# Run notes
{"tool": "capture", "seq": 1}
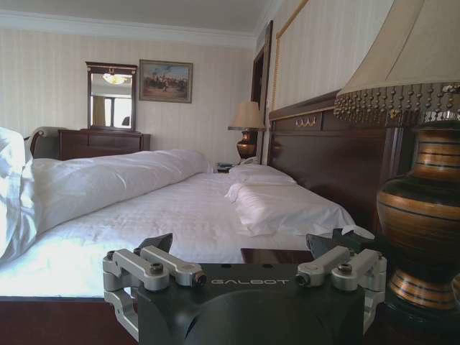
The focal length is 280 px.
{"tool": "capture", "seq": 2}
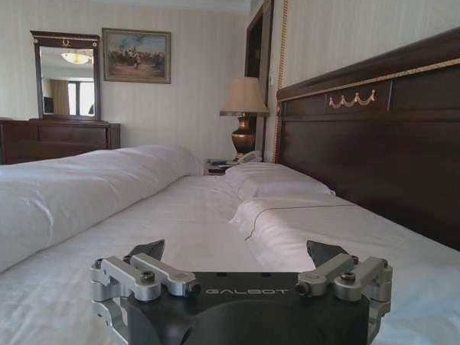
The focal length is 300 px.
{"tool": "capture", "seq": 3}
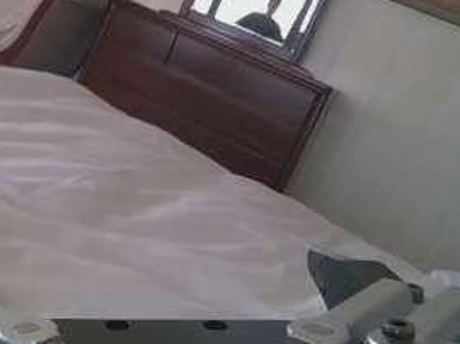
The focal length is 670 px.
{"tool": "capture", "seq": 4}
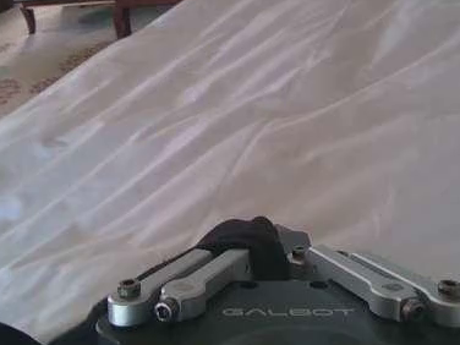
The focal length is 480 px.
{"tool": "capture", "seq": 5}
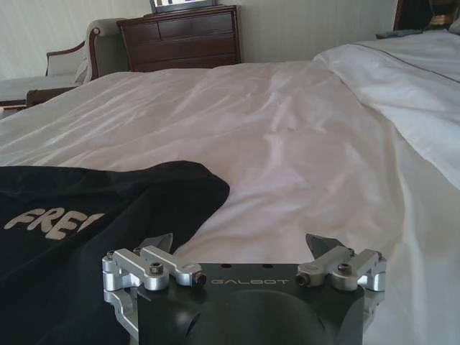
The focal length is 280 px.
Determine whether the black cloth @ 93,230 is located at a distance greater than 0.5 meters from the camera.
no

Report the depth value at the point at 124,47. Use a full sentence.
From the lens, the point at 124,47 is about 3.0 meters away.

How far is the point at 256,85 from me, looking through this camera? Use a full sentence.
The point at 256,85 appears at a camera distance of 1.0 meters.

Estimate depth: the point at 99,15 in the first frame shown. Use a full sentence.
Measured from the camera, the point at 99,15 in the first frame shown is 4.0 meters away.

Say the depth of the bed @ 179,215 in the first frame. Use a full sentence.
Looking through the camera, the bed @ 179,215 in the first frame is about 1.3 meters away.

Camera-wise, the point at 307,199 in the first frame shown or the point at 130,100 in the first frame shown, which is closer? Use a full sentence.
Depth-wise, of the point at 307,199 in the first frame shown and the point at 130,100 in the first frame shown, the nearer is the point at 307,199 in the first frame shown.

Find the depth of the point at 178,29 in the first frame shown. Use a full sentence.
Looking through the camera, the point at 178,29 in the first frame shown is about 4.2 meters away.

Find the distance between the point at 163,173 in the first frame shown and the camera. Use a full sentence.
Looking through the camera, the point at 163,173 in the first frame shown is about 1.8 meters away.

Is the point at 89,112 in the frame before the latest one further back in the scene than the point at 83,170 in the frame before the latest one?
yes

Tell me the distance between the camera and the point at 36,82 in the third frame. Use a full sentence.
In camera coordinates, the point at 36,82 in the third frame has a depth of 1.5 meters.

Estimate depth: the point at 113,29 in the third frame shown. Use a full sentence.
The picture puts the point at 113,29 in the third frame shown at a depth of 3.2 meters.

